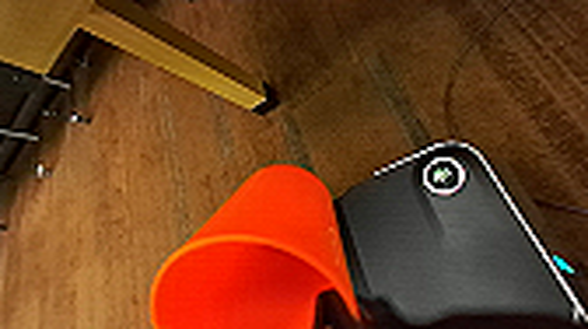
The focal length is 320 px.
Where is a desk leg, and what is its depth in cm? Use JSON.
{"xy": [120, 22], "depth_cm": 62.9}
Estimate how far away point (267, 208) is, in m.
0.146
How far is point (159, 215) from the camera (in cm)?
142.6
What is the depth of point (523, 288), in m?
0.360
